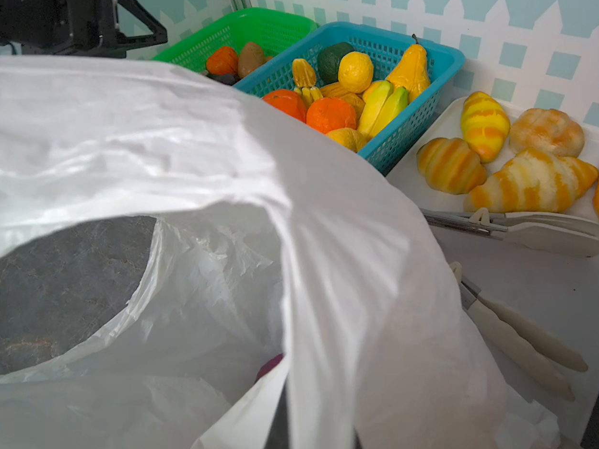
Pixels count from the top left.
**Seen from the camera, which is farther off, point (27, 159) or point (524, 23)? Reply in plain English.**
The farther one is point (524, 23).

**What's the distance from my viewpoint to point (464, 100)? Reply in plain English.**
Approximately 0.484 metres.

**How far does the camera sit from point (460, 133)? Reply in plain English.**
Roughly 0.456 metres.

**Is point (67, 88) nearer to the camera than point (2, 305), or the other way round? Reply in plain English.**
Point (67, 88) is closer to the camera.

**What's the z-distance of point (593, 181) from the camera? Reply in plain English.**
Roughly 0.357 metres.

**So how far is point (2, 305) from point (593, 181)? Reply in plain English.**
I'd say 0.791 metres.

